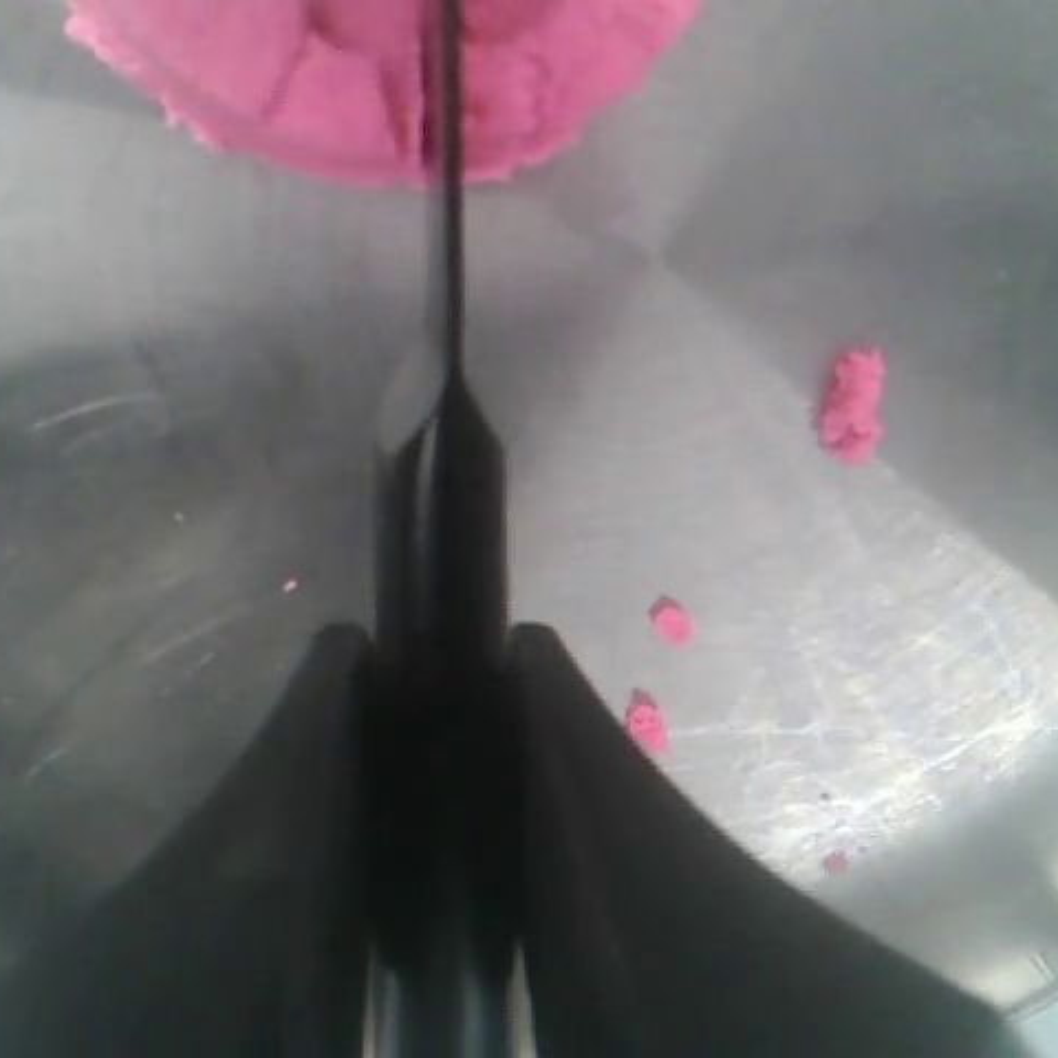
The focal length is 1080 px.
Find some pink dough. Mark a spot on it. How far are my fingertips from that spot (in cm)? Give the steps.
Where the fingertips would meet: pixel (441, 787), depth: about 12.0 cm
Pink dough: pixel (849, 419), depth: about 14.4 cm
Ahead = object depth - fingertip depth = 14.4 - 12.0 = 2.4 cm
Right of the fingertips: about 5.4 cm
Down from the fingertips: about -4.2 cm
Straight-line distance = sqrt(ahead^2 + right^2 + down^2) = sqrt(2.4^2 + 5.4^2 + (-4.2)^2) = 7.2 cm
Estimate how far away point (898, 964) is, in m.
0.068
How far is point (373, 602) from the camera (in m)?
0.144
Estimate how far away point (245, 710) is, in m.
0.147
